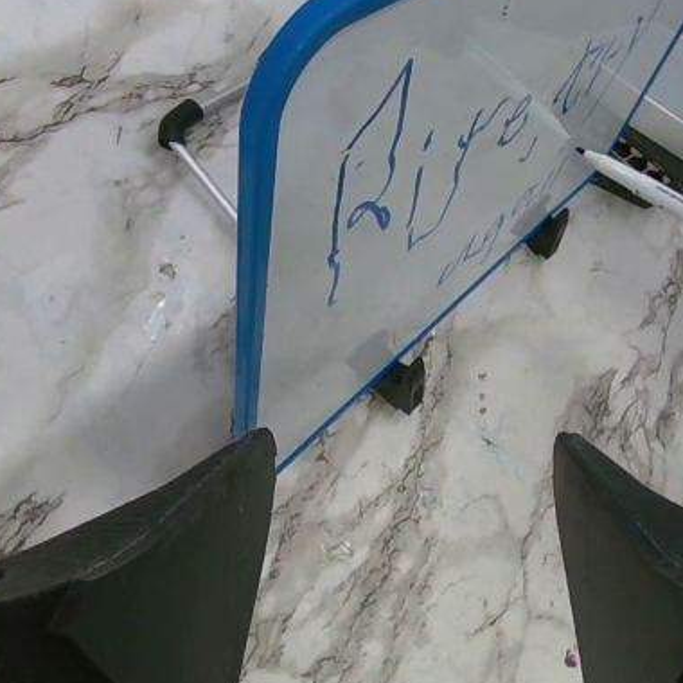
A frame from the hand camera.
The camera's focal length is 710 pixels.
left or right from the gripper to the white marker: right
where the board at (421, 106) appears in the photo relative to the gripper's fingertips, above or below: above
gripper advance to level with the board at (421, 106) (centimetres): 7
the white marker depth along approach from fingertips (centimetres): 21
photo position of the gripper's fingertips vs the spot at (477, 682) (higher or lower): higher
